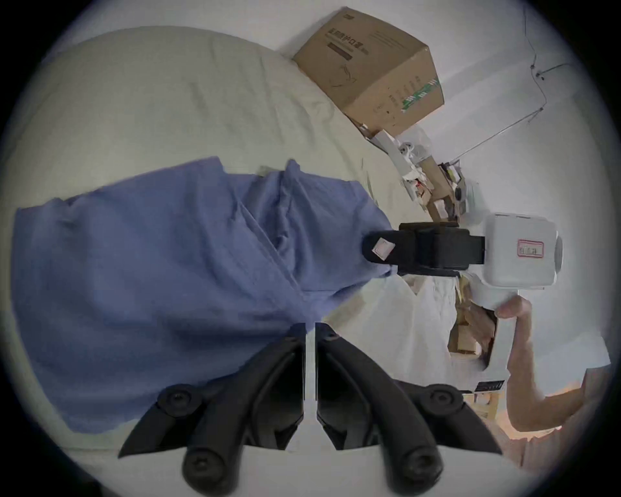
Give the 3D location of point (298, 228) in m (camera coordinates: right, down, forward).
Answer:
(-0.012, -0.019, 0.173)

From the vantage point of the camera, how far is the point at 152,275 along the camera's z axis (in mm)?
94

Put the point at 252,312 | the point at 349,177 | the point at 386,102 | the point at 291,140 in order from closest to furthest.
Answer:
the point at 252,312 → the point at 291,140 → the point at 349,177 → the point at 386,102

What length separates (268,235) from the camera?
161mm

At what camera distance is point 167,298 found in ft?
0.317

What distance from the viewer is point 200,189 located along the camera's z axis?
134mm

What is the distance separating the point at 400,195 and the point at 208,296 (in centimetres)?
64.9

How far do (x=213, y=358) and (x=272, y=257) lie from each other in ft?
0.296

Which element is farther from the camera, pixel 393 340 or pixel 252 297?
pixel 393 340

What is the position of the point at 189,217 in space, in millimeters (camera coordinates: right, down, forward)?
(-95, -25, 122)

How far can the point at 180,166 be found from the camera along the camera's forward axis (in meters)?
0.133

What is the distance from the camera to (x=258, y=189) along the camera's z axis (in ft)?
0.565

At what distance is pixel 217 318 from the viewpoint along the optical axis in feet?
0.371

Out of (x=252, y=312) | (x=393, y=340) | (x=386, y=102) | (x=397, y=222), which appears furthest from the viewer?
(x=386, y=102)

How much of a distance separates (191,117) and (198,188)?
0.411ft

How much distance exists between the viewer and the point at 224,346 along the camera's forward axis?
0.362ft

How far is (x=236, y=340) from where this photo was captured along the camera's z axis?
11.7cm

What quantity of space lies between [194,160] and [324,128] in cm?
34.4

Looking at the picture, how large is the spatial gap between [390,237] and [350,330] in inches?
4.65

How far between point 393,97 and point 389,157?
0.306 m

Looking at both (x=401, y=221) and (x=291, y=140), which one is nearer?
(x=291, y=140)

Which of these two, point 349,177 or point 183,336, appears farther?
point 349,177

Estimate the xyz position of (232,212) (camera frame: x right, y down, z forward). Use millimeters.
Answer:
(-67, -32, 146)
